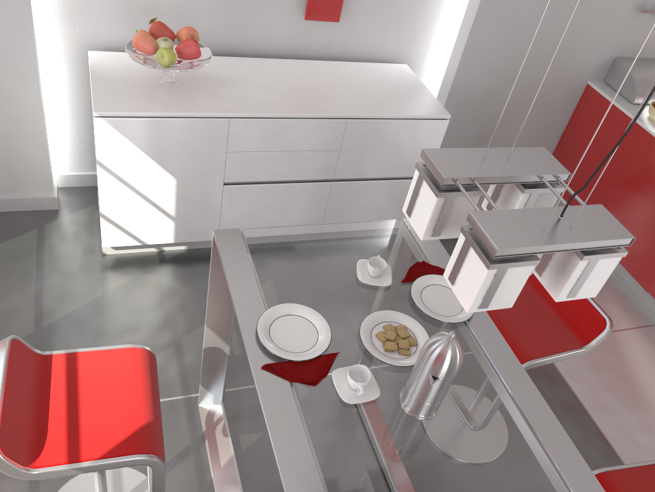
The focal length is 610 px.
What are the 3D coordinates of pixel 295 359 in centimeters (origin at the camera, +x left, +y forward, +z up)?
(9, 166, -31)

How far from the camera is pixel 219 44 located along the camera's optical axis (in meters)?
3.32

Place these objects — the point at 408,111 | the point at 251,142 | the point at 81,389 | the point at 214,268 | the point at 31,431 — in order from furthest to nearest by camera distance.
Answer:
the point at 408,111
the point at 251,142
the point at 214,268
the point at 81,389
the point at 31,431

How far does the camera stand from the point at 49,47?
3062mm

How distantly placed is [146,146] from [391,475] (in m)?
1.97

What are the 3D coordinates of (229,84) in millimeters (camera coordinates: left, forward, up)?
(493, 3066, 810)

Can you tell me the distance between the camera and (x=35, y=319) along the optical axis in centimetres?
284

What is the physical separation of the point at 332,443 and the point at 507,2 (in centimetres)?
289

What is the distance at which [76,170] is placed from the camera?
3.57 metres

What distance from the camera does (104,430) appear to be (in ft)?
5.55

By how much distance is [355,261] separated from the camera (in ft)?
6.67

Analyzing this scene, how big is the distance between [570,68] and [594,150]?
567 millimetres

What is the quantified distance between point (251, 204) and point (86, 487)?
5.15 ft

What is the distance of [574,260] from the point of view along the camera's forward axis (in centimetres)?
111

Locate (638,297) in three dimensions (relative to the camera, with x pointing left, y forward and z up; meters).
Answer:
(-1.96, 3.83, -0.32)

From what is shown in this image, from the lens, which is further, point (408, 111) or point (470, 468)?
point (408, 111)

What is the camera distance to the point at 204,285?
3.21 metres

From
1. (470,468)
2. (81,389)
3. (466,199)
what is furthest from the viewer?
(81,389)

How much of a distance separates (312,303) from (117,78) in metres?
1.72

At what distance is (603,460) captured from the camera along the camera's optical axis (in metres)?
2.84

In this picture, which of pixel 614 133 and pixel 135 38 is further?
pixel 614 133

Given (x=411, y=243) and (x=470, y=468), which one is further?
(x=411, y=243)

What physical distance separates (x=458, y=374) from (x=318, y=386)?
1.38 ft
